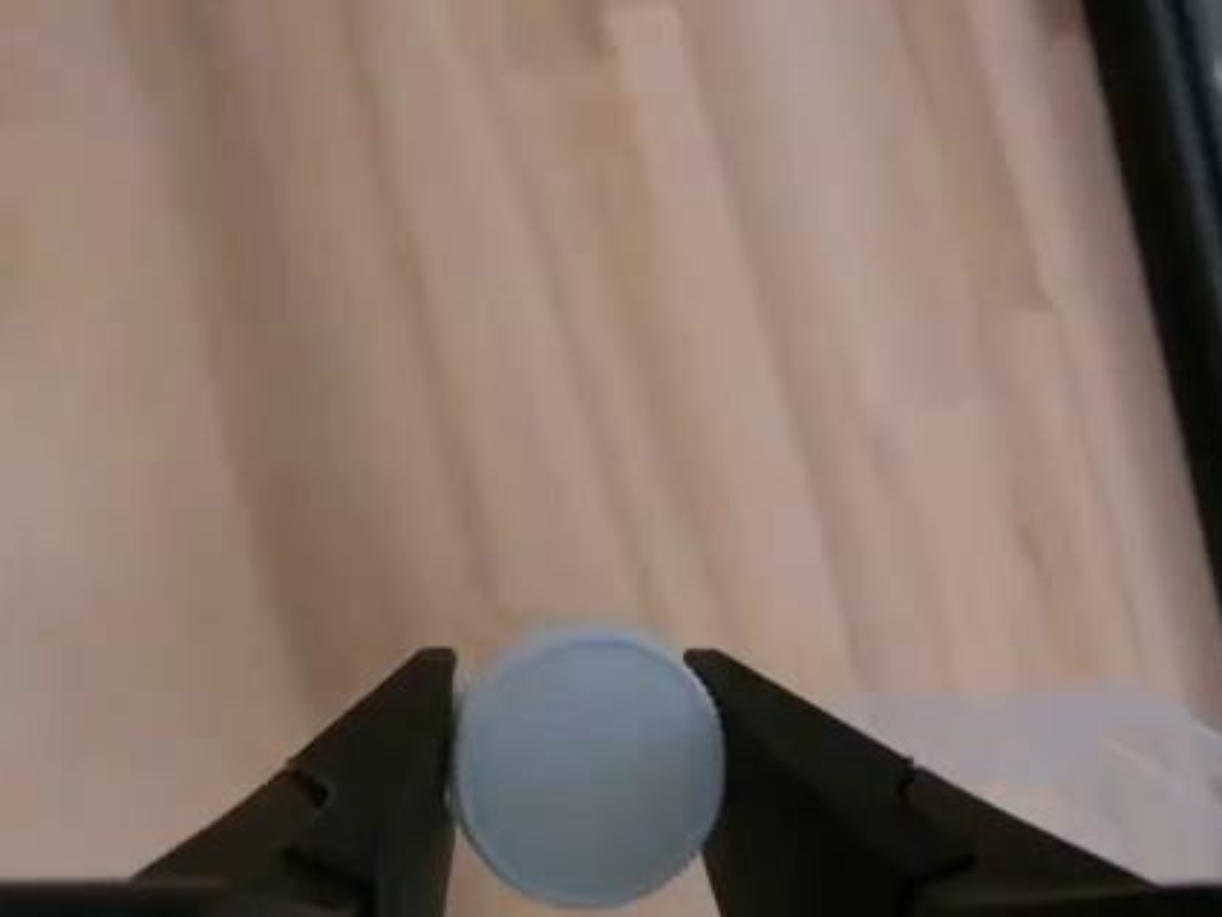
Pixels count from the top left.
Hey, how wide's the white cap at pixel (x=586, y=731) (cm)?

2.5

How far from the camera would you say the white cap at pixel (x=586, y=731) is (cm)?

8.4

